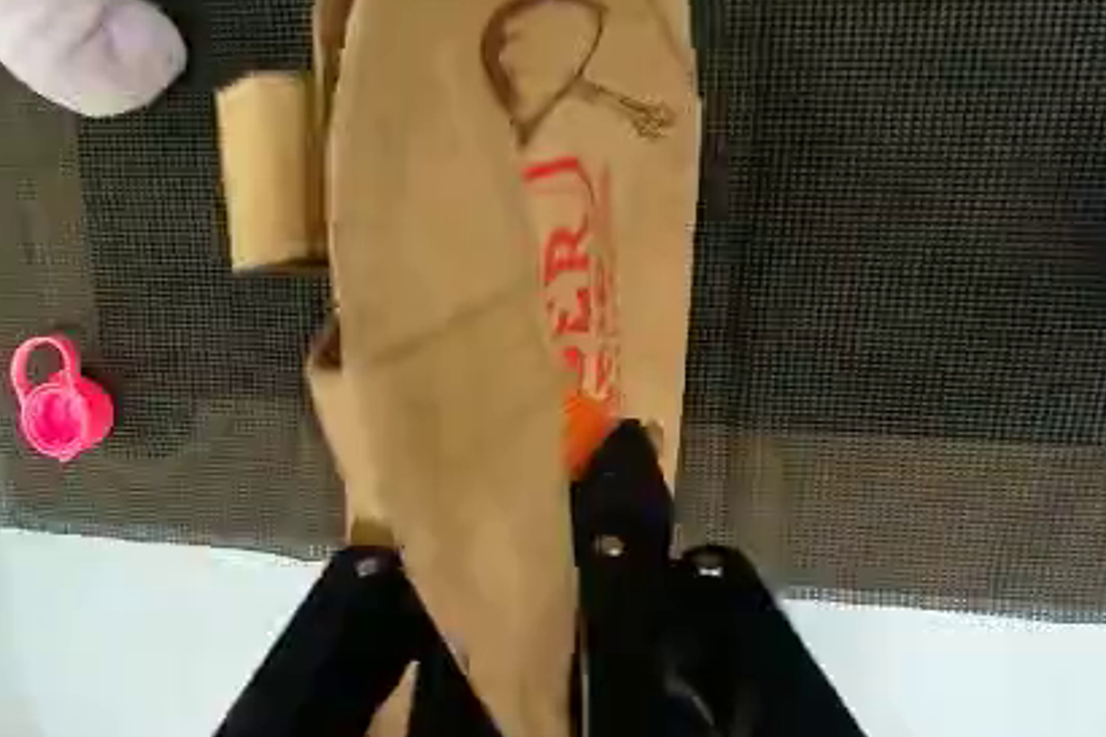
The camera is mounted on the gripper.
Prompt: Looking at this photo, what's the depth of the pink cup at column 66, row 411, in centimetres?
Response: 43.4 cm.

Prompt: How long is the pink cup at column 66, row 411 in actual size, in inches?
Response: 3.2 in.

